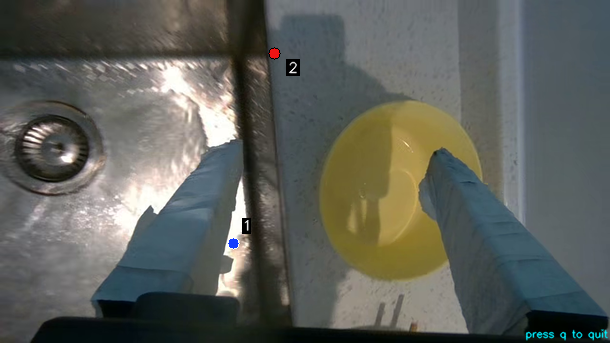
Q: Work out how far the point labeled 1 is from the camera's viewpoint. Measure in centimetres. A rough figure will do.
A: about 45 centimeters
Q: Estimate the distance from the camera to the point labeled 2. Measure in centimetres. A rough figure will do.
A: about 22 centimeters
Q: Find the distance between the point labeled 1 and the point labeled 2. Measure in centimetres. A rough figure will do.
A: about 31 centimeters
